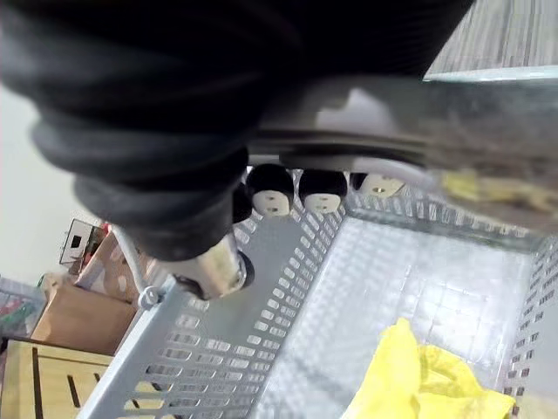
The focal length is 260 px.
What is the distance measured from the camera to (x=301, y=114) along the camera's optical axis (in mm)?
67

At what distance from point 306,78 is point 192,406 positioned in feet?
0.876

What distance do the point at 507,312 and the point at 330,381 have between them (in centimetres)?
18.7

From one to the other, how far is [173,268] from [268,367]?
0.916ft

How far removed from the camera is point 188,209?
6.2cm

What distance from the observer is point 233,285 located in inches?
3.98

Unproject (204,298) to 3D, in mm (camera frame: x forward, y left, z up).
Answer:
(101, 26, -31)

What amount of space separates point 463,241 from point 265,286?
228 mm

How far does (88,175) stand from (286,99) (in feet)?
0.159

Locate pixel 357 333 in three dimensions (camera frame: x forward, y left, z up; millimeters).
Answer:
(299, -96, -130)

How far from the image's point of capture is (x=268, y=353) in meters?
0.305

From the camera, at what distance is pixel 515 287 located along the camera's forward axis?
0.255m

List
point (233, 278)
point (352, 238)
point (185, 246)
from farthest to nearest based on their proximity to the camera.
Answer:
point (352, 238) → point (233, 278) → point (185, 246)

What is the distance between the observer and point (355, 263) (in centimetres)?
34.1

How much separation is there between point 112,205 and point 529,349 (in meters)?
0.293

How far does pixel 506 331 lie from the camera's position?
24.1cm

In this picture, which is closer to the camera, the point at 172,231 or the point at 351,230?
the point at 172,231

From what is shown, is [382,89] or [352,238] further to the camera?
[352,238]

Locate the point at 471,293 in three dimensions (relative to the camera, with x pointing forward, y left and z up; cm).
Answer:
(26.9, -20.5, -7.6)

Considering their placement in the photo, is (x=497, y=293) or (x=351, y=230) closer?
(x=497, y=293)

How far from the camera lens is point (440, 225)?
310 millimetres

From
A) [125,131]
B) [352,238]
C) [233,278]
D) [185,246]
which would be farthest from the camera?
[352,238]

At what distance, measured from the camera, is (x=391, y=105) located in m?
0.060
